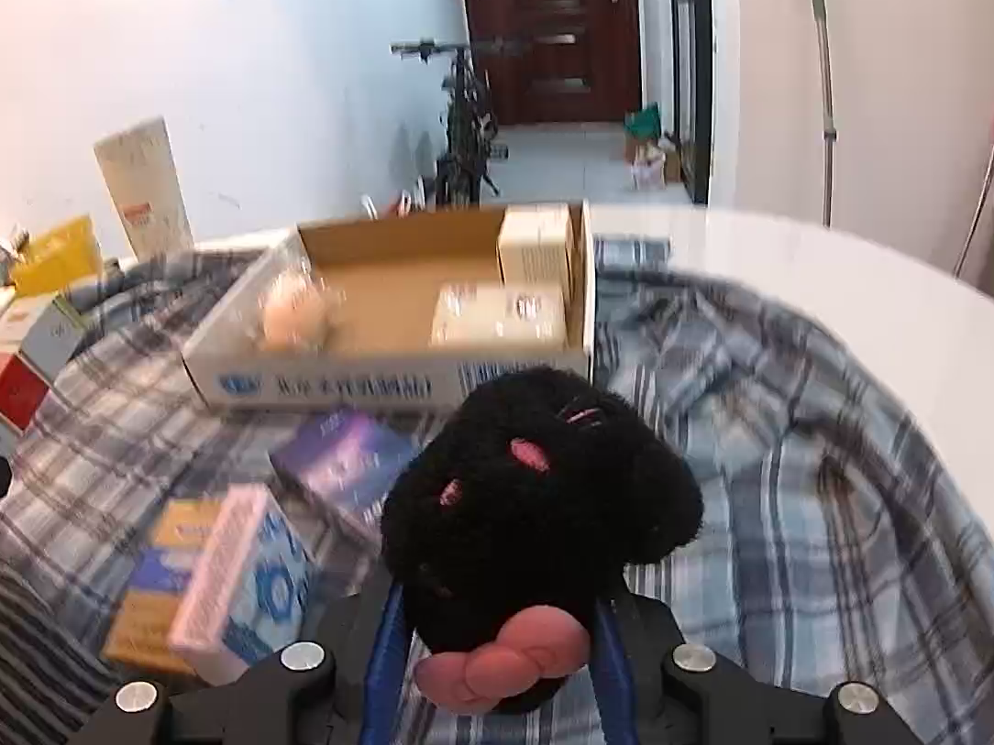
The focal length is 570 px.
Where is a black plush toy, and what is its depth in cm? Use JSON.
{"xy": [545, 487], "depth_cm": 9.4}
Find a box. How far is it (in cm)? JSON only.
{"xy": [244, 597], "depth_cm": 16.7}
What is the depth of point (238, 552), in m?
0.178
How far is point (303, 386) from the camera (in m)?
0.302
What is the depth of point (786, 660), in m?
0.168
